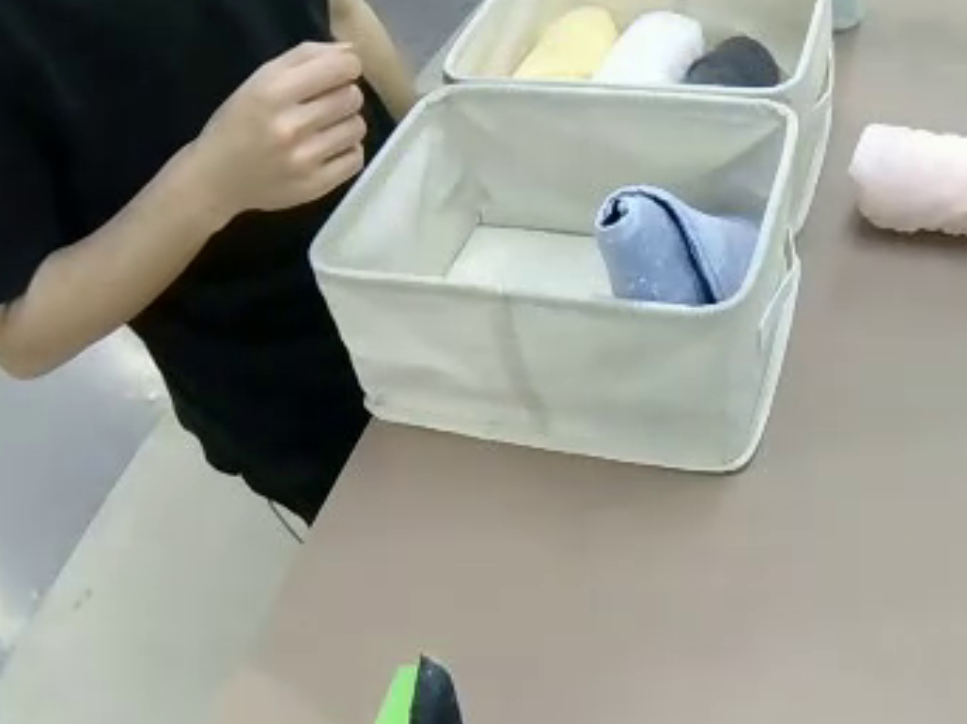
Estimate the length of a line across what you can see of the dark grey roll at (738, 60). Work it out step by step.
Real size ≈ 6.7 cm
Opposite edges: (701, 58), (777, 63)
Apparent size = √((777 − 701)² + (63 − 58)²) = 76 px
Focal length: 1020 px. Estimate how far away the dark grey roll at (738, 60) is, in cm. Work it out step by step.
Distance from the camera = focal length × real size ÷ apparent size = 1020 × 6.7 ÷ 76 = 89.9 cm
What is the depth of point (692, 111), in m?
0.70
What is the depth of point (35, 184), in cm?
55.1
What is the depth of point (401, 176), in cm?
71.0
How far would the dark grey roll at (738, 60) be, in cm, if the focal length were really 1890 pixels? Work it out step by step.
Distance from the camera = focal length × real size ÷ apparent size = 1890 × 6.7 ÷ 76 = 166.6 cm
